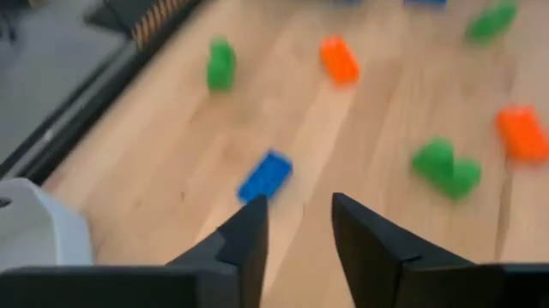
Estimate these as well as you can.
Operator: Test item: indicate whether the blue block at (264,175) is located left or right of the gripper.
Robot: left
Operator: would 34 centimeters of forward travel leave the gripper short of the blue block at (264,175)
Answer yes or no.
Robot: no
